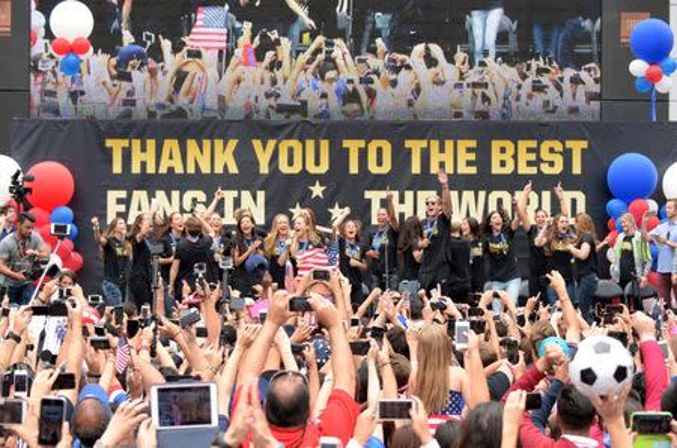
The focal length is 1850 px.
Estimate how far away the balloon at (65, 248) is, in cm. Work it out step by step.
Endpoints: (65, 238), (65, 259)
Physical size ~ 25.8 cm
Size in the image = 259 - 238 = 21 px
Depth = focal length * physical size / size in the image = 1850 * 25.8 / 21 = 2272.9 cm
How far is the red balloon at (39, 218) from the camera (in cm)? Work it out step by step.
Endpoints: (28, 212), (49, 212)
Physical size ~ 25.7 cm
Size in the image = 49 - 28 = 21 px
Depth = focal length * physical size / size in the image = 1850 * 25.7 / 21 = 2264.0 cm
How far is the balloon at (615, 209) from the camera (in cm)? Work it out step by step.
Endpoints: (605, 208), (627, 208)
Physical size ~ 27.6 cm
Size in the image = 627 - 605 = 22 px
Depth = focal length * physical size / size in the image = 1850 * 27.6 / 22 = 2320.9 cm
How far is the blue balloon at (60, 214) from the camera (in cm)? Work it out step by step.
Endpoints: (50, 215), (73, 215)
Physical size ~ 28.4 cm
Size in the image = 73 - 50 = 23 px
Depth = focal length * physical size / size in the image = 1850 * 28.4 / 23 = 2284.3 cm
